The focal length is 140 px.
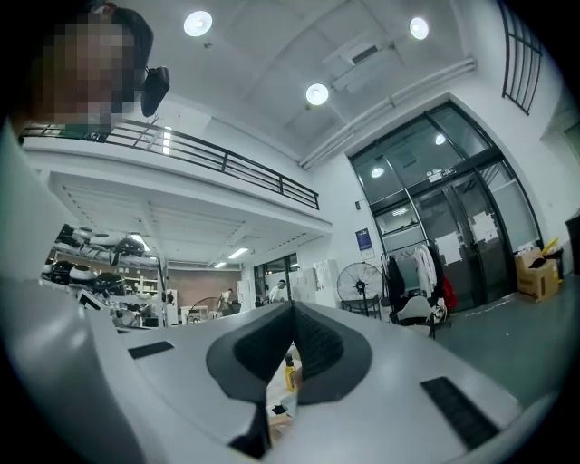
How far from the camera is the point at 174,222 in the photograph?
2430mm

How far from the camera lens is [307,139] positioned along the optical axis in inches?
175.98

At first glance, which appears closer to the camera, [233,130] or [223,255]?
[233,130]

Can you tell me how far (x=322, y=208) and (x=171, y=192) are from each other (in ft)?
11.695

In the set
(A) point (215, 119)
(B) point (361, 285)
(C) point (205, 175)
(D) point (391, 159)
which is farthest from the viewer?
(D) point (391, 159)

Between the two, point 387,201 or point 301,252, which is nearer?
point 387,201

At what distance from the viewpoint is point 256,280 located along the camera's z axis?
638.9 cm

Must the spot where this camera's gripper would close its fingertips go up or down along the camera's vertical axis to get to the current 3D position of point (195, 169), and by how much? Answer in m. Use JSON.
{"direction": "up", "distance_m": 0.945}

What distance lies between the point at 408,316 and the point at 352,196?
287.5 centimetres

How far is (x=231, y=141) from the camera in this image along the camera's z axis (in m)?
2.747

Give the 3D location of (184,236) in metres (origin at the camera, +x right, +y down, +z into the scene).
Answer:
(-2.872, 0.047, 3.082)

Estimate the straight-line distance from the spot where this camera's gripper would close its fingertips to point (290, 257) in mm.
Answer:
5214

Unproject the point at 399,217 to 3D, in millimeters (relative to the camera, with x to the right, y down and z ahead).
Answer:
(2472, -381, 2718)

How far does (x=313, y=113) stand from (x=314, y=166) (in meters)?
1.770

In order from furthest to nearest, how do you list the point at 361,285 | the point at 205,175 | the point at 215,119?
the point at 215,119
the point at 361,285
the point at 205,175

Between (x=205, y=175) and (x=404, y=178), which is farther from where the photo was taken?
(x=404, y=178)

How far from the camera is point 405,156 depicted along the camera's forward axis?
267.7 cm

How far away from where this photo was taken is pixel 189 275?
5370mm

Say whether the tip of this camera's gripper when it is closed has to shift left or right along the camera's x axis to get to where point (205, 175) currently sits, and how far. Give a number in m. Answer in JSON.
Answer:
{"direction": "left", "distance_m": 1.216}

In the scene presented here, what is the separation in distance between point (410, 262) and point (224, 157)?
422.8 cm

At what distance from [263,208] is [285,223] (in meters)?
0.564

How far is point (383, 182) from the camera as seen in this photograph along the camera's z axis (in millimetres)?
3080

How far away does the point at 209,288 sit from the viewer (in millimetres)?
5763

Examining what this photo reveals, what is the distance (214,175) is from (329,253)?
3.107 meters

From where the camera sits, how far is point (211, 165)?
209.2cm

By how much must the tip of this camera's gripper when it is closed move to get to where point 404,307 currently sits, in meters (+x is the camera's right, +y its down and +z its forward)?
(1.568, 0.974, 1.359)

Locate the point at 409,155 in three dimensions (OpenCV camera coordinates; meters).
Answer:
(2.990, -2.033, 2.608)
